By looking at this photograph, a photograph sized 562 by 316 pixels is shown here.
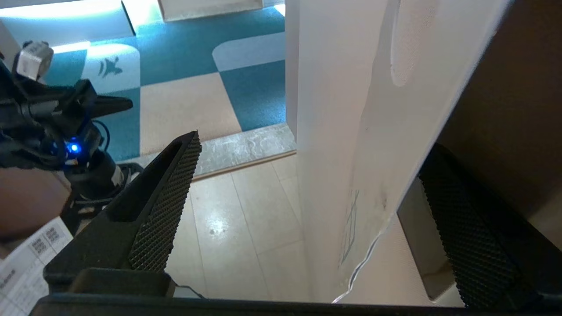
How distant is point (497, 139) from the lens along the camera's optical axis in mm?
100

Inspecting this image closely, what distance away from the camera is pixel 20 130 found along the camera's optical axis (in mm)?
439

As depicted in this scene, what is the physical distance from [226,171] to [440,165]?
1.279 meters

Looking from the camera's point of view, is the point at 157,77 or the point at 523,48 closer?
the point at 523,48

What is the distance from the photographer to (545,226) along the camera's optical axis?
88 millimetres

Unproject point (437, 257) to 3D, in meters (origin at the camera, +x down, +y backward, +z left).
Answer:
(0.048, -0.135, -0.075)

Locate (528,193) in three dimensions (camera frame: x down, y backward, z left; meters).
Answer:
(0.011, -0.090, -0.080)

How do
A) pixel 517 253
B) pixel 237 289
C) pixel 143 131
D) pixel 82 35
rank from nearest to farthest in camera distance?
1. pixel 517 253
2. pixel 237 289
3. pixel 143 131
4. pixel 82 35

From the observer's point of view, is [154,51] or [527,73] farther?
[154,51]

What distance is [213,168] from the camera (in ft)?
4.428

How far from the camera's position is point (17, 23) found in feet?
7.647

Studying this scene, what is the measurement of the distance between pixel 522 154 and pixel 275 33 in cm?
256.8

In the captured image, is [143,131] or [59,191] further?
[143,131]

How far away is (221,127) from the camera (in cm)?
157.3

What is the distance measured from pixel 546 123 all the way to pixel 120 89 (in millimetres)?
2244

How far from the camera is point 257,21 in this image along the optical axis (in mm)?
2633

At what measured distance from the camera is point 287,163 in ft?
4.479

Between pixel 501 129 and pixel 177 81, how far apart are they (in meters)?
2.085

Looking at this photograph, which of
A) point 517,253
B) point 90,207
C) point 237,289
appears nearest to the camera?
point 517,253

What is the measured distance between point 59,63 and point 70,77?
32.8cm

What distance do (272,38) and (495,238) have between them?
2.515 m

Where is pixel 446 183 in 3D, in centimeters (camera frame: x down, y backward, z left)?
(0.9, -10.1, -5.9)

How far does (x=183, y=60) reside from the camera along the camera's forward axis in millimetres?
2173
